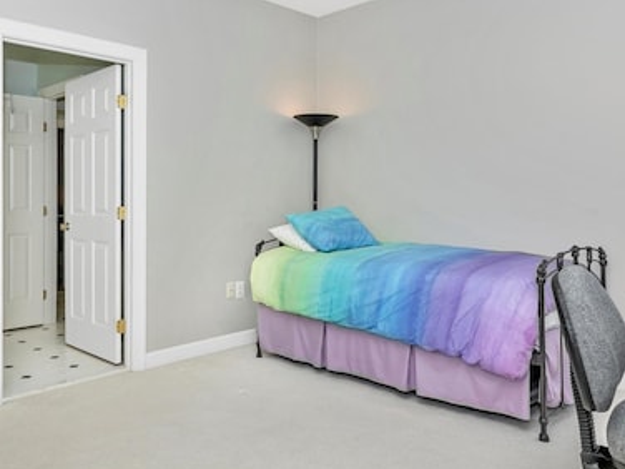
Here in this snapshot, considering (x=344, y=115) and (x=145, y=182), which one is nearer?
(x=145, y=182)

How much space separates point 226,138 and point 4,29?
1704 millimetres

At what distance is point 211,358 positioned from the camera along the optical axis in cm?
408

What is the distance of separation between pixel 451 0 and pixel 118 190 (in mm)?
2742

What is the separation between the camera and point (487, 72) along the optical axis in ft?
12.8

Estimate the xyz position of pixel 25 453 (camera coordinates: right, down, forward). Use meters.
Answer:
(-1.30, 0.98, 2.55)

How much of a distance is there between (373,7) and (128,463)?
12.2 ft

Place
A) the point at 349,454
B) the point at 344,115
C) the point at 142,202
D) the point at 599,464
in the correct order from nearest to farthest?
the point at 599,464 < the point at 349,454 < the point at 142,202 < the point at 344,115

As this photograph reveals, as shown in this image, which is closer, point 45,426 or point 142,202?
point 45,426

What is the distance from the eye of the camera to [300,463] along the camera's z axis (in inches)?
100

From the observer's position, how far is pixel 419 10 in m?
4.20

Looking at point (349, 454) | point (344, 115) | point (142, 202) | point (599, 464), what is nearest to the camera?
point (599, 464)

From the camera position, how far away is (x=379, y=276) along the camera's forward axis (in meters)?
3.36

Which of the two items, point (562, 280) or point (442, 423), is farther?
point (442, 423)

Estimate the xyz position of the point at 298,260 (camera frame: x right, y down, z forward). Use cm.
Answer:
(-10, 17, 383)

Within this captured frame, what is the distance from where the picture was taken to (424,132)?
14.0ft

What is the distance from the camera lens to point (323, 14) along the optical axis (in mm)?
4793

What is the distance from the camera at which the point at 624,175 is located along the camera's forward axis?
132 inches

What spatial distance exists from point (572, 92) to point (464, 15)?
96 centimetres

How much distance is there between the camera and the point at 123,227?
3732mm

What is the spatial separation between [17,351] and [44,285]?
3.01ft

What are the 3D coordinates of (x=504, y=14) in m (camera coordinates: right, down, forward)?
(1.30, -1.51, 3.76)

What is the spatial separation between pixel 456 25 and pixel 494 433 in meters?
2.73
